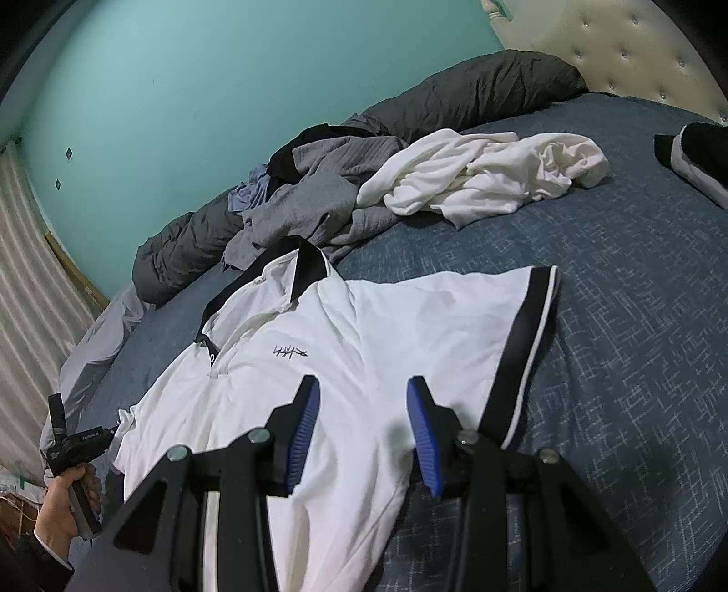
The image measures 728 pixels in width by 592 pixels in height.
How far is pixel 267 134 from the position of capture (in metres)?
0.860

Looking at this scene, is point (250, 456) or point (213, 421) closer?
point (250, 456)

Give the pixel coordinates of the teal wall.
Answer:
(191, 91)

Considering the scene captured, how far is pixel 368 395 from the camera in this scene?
0.186m

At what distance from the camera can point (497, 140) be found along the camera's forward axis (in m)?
0.279

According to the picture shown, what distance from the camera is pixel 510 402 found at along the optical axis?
0.128 metres

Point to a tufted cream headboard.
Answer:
[624,50]

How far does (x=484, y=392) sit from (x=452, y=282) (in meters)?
0.109

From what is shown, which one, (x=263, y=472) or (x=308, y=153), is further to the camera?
(x=308, y=153)

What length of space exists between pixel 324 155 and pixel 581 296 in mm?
584

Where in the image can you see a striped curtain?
(32,283)

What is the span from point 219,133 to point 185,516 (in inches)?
47.61

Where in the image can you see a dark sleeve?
(32,565)

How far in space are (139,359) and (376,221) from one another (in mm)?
765

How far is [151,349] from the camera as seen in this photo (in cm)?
61.5

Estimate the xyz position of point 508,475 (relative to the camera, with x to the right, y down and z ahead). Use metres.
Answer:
(0.046, 0.051, 0.069)

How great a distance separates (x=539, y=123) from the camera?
1.441 feet

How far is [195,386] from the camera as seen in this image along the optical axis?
11.88 inches

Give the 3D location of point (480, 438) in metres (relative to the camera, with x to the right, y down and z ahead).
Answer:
(0.041, 0.044, 0.085)

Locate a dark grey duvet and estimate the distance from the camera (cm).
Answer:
(460, 96), 52.9 cm

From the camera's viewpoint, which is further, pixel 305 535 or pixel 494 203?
pixel 494 203

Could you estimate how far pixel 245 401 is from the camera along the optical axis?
23.9cm
